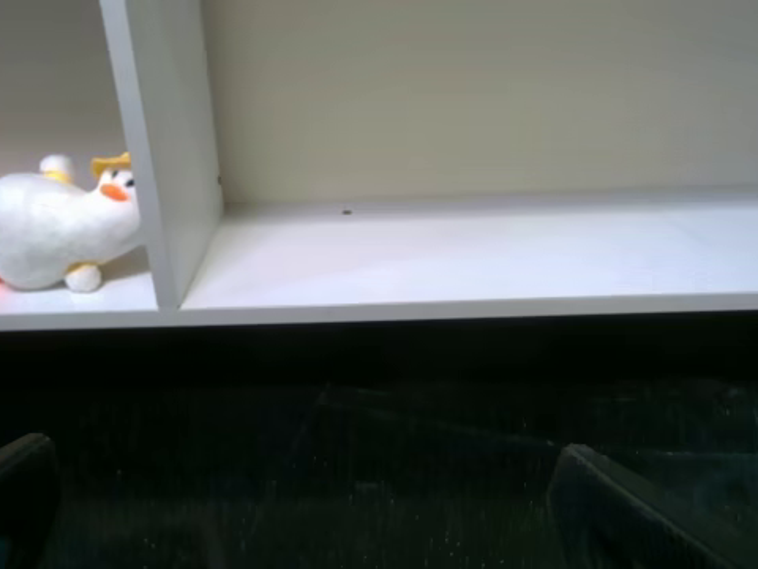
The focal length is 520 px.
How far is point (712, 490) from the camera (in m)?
0.291
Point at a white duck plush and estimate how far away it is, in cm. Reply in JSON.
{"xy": [52, 228], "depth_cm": 32.3}
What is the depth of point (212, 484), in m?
0.318
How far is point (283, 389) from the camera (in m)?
0.395
